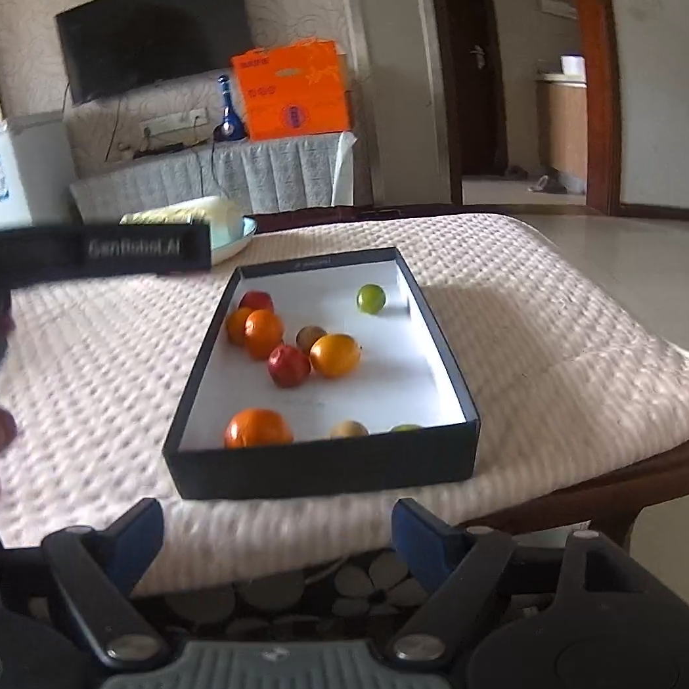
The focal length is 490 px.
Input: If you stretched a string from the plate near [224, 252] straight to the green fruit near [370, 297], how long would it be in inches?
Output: about 10.2 inches
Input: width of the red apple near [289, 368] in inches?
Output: about 1.2 inches
